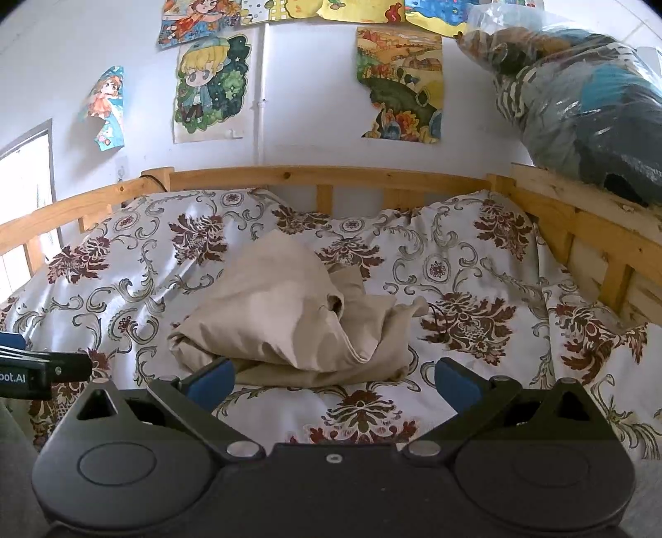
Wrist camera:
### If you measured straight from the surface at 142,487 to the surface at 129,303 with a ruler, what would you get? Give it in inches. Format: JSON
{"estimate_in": 20.8}

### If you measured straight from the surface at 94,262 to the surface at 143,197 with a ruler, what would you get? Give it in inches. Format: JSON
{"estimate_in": 12.6}

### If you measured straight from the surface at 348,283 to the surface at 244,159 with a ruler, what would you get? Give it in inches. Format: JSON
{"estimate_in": 22.6}

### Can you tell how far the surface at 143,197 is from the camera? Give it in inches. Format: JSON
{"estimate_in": 28.2}

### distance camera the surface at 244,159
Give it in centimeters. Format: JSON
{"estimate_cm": 87.5}

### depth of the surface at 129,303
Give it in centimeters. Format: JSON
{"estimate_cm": 45.3}

